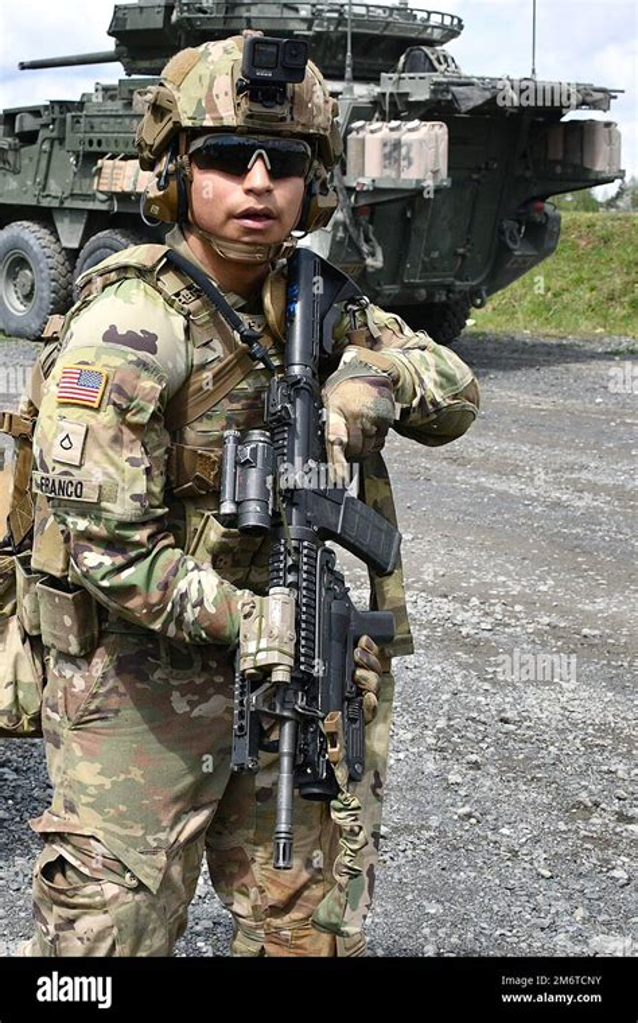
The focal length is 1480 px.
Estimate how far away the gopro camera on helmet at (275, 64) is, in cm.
250.6
